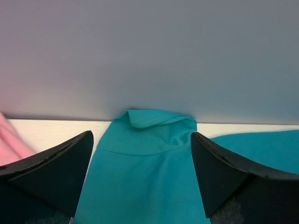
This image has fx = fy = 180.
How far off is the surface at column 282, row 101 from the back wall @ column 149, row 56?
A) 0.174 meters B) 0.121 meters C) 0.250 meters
C
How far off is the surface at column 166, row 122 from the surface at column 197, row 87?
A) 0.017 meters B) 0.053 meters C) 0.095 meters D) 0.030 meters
C
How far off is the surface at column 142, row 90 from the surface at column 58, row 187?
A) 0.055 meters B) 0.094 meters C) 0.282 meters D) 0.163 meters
D
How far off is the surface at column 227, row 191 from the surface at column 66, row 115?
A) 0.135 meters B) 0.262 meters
B
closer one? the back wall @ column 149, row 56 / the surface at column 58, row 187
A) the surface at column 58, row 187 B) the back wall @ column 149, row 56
A
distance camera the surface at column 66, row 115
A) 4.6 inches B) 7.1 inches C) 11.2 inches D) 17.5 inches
C
